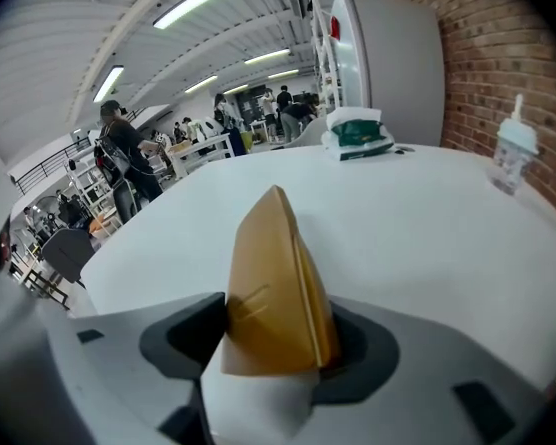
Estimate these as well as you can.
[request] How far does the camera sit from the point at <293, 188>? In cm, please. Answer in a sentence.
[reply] From where the picture was taken, the point at <293, 188> is about 27.4cm away.
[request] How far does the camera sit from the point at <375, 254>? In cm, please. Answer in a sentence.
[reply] From where the picture was taken, the point at <375, 254> is about 14.2cm away.
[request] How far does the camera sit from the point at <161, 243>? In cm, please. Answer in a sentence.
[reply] From where the picture was taken, the point at <161, 243> is about 22.2cm away.
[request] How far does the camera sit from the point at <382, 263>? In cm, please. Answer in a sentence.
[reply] From where the picture was taken, the point at <382, 263> is about 13.2cm away.
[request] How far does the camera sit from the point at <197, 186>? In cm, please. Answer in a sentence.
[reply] From where the picture was taken, the point at <197, 186> is about 39.5cm away.
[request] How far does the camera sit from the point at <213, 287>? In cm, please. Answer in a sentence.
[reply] From where the picture was taken, the point at <213, 287> is about 14.8cm away.
